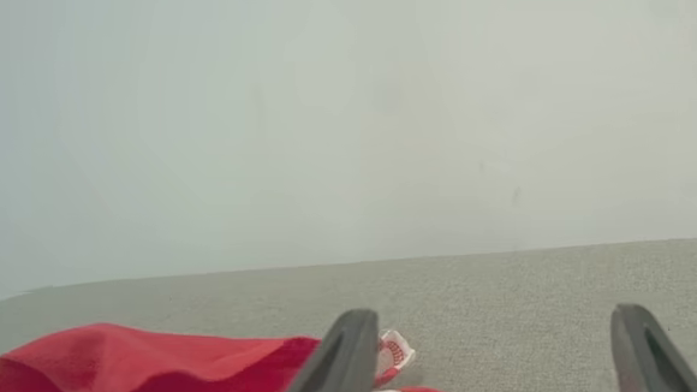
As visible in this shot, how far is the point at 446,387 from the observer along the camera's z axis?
0.967 feet

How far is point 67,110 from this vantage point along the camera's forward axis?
2.749ft

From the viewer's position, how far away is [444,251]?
675 mm

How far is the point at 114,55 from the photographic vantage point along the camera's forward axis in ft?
2.574

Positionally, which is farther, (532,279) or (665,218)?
(665,218)

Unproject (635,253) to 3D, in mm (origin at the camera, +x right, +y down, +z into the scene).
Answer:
(209, 37, 403)

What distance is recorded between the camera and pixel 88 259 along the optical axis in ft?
2.979

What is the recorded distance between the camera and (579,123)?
571mm

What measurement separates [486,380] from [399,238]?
40.7 centimetres

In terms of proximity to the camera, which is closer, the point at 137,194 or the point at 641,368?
the point at 641,368

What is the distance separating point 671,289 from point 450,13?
1.206ft

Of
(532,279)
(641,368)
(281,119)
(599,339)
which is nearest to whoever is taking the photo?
(641,368)

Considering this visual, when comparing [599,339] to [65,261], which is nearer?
[599,339]

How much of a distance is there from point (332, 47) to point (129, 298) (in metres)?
0.313

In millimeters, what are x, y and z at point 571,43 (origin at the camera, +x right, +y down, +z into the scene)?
(209, -147, 556)

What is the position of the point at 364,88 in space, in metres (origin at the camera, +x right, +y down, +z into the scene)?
(0.021, -0.111, 0.661)

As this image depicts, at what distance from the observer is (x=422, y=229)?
67.9 centimetres

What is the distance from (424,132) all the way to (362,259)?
0.175 meters

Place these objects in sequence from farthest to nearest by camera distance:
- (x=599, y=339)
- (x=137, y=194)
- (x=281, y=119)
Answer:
(x=137, y=194), (x=281, y=119), (x=599, y=339)

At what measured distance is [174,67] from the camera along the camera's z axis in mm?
755

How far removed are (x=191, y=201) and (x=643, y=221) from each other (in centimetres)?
54.0

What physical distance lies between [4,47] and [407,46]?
0.504 metres

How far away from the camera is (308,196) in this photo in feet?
2.397
